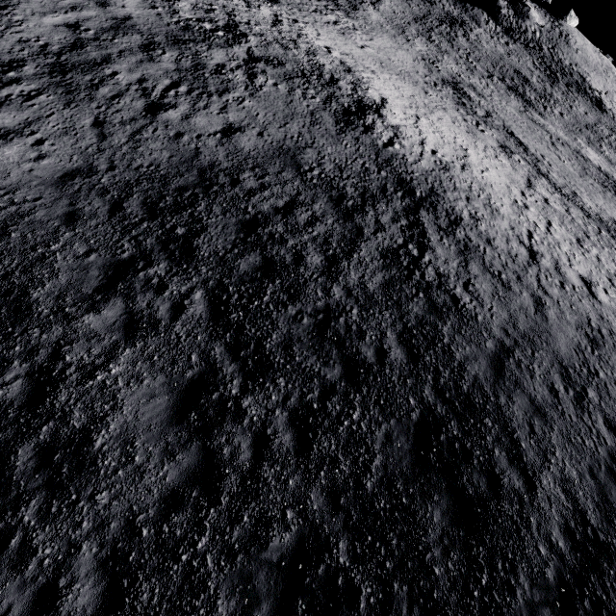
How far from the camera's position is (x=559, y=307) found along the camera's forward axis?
12.7 m

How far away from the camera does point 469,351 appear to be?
9859mm

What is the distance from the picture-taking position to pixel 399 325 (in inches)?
385

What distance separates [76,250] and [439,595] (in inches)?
467

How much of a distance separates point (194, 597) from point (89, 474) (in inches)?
119

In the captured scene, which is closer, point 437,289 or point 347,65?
point 437,289

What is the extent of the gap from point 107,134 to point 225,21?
14933 mm

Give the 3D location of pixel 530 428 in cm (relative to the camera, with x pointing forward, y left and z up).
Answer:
(877, -635, -344)

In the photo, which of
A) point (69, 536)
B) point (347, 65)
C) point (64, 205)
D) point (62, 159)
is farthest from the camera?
point (347, 65)

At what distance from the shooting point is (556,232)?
17953 mm

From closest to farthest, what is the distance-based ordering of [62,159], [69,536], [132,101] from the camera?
[69,536] < [62,159] < [132,101]

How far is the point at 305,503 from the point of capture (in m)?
6.56

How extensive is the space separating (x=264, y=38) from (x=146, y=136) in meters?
14.5

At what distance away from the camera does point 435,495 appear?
23.6 ft

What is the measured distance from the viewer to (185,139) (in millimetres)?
12086

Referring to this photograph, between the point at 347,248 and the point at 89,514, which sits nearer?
the point at 89,514

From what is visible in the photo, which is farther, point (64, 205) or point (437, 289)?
point (437, 289)

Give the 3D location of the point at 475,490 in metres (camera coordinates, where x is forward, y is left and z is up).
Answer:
(7.44, -4.06, -4.41)

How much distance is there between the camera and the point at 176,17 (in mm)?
17406

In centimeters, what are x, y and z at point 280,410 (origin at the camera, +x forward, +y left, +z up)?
(751, 67, -250)

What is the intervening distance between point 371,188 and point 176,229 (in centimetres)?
862

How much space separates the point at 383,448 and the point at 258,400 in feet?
10.8

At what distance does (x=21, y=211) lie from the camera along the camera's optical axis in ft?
28.6
